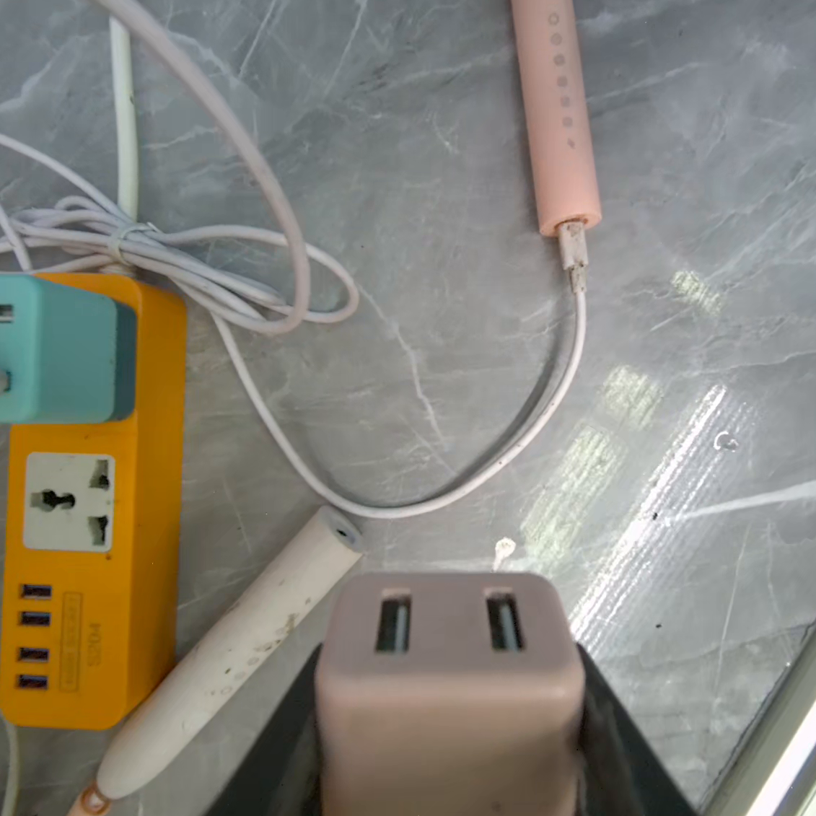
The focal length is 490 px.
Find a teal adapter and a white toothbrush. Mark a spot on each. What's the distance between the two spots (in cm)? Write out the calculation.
Teal adapter: at (38, 348), depth ≈ 13.6 cm
White toothbrush: at (231, 652), depth ≈ 18.7 cm
Difference in the image plane ≈ 10.9 cm
Depth difference = 18.7 - 13.6 = 5.1 cm
Distance = √(difference in the image plane² + depth difference²) = √(10.9² + 5.1²) = 12.0 cm
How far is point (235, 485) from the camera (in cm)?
21.0
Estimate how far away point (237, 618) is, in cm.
18.9
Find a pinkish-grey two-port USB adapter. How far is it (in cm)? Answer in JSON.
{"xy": [449, 681], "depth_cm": 6.8}
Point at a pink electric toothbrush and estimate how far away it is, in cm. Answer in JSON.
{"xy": [559, 104], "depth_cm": 18.8}
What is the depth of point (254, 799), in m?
0.061
